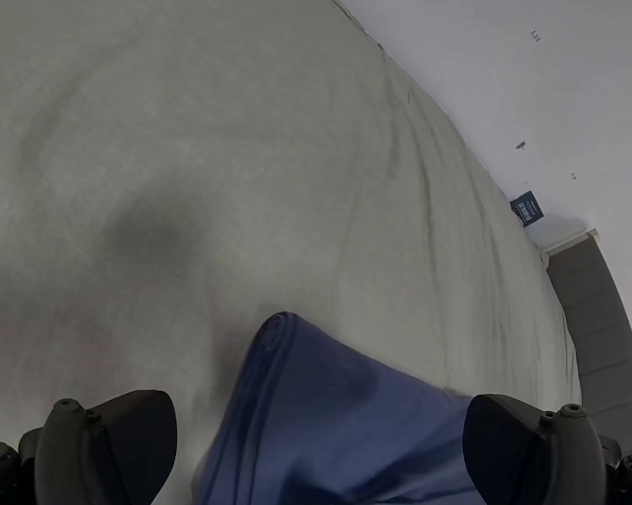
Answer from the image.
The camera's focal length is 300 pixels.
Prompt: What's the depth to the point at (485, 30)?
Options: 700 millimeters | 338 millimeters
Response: 700 millimeters

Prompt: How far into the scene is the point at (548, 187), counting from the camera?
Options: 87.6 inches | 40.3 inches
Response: 40.3 inches

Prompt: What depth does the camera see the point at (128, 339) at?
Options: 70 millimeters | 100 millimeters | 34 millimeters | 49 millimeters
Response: 100 millimeters

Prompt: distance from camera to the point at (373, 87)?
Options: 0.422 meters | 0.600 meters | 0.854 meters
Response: 0.422 meters

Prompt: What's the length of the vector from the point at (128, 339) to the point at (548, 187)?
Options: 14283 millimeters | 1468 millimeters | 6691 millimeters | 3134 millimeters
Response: 1468 millimeters

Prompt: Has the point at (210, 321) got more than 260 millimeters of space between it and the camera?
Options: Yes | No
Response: No

